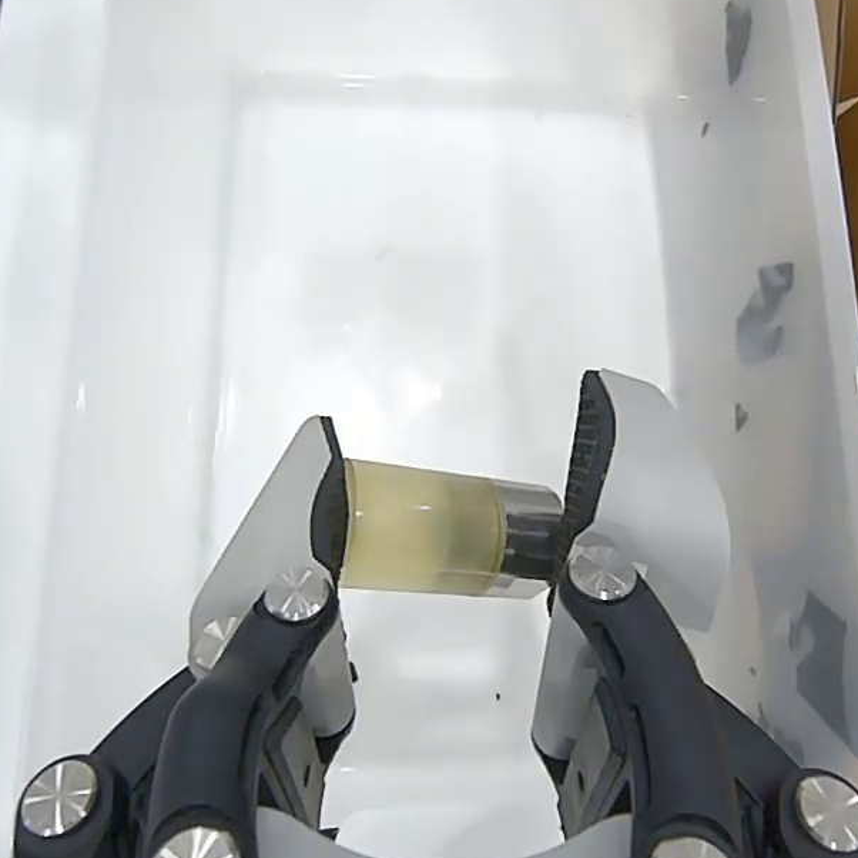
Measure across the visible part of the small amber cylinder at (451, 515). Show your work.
Real size ~ 2.2 cm
Endpoints: (447, 593), (454, 474)
Size in pixels = sqrt((454 - 447)**2 + (593 - 474)**2) = 119 px
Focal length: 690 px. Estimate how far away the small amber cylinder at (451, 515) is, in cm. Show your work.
Distance = focal length * real size / size in pixels = 690 * 2.2 / 119 = 12.8 cm
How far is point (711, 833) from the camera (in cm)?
6.3
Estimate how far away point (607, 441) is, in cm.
10.5
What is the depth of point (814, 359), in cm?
18.0
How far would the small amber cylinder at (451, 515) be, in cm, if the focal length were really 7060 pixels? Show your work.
Distance = focal length * real size / size in pixels = 7060 * 2.2 / 119 = 130.5 cm
